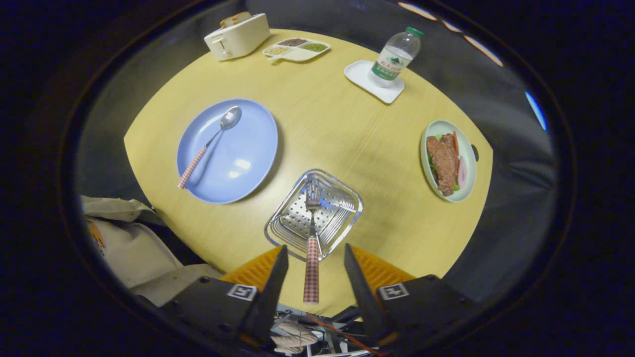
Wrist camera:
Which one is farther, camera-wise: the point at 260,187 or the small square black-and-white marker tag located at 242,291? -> the point at 260,187
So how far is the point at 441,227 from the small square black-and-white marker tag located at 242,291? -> 41.3 cm
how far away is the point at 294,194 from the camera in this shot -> 25.6 cm
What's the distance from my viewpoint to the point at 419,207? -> 29.4 cm
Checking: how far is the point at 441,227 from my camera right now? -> 29.9 cm
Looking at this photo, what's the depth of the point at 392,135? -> 29.2 cm
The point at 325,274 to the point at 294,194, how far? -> 19.3 cm
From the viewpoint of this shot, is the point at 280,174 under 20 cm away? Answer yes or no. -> no
